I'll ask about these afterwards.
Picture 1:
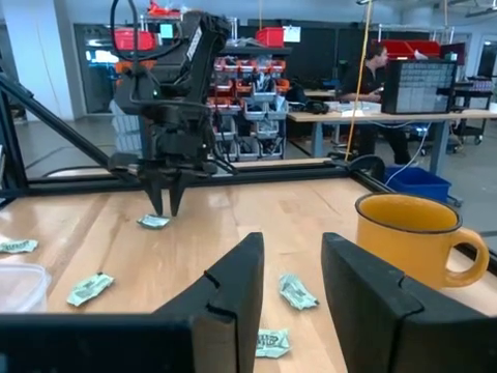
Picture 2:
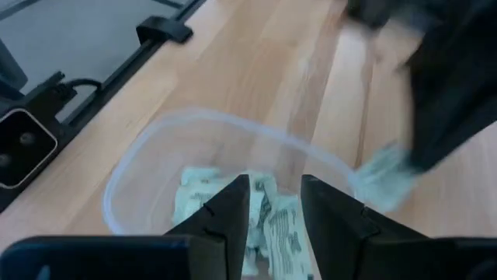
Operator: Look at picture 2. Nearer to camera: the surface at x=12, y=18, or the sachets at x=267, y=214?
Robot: sachets at x=267, y=214
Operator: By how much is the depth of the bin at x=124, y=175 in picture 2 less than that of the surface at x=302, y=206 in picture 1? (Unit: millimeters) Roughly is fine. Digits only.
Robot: 433
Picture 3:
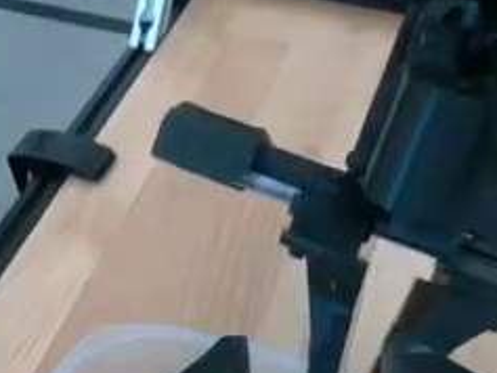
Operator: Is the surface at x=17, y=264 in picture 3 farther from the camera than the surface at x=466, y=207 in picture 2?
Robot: yes
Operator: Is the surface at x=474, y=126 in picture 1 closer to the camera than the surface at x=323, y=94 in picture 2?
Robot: no
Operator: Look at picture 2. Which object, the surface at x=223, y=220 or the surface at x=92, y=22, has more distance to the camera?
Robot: surface at x=92, y=22
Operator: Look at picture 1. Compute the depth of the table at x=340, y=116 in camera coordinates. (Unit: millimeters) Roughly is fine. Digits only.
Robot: 2504
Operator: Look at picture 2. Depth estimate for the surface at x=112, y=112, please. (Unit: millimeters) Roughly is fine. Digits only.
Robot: 215
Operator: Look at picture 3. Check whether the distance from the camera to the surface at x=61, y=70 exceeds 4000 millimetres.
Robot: no
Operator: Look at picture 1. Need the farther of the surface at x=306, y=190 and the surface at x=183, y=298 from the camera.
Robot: surface at x=306, y=190
